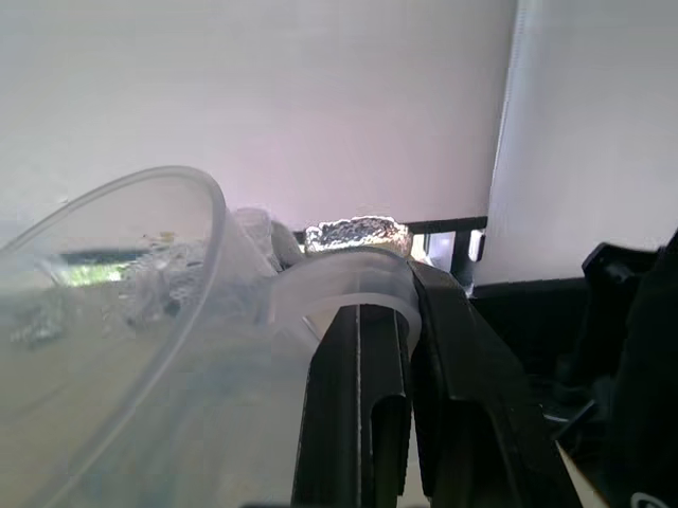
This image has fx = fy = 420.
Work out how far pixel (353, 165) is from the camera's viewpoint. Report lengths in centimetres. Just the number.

80.8

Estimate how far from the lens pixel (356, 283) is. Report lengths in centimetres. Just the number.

7.8

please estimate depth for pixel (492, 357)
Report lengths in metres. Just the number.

0.065

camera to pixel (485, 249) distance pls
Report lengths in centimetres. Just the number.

96.9

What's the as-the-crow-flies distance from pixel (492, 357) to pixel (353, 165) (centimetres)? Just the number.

76.5

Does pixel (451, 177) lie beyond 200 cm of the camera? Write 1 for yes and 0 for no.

0

